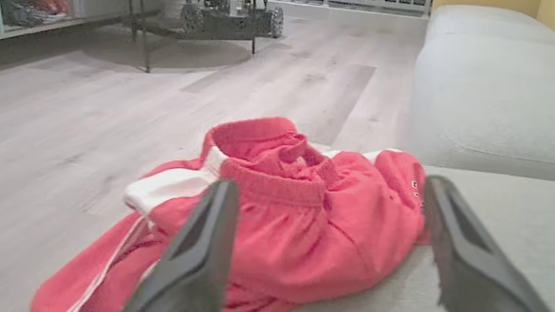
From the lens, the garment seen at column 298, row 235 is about 1.0 feet away.
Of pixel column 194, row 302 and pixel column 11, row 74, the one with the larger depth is pixel column 11, row 74.
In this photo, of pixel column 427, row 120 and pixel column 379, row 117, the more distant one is pixel column 379, row 117.
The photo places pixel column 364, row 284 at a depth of 1.0 feet.
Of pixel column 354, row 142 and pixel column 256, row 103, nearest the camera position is pixel column 354, row 142.
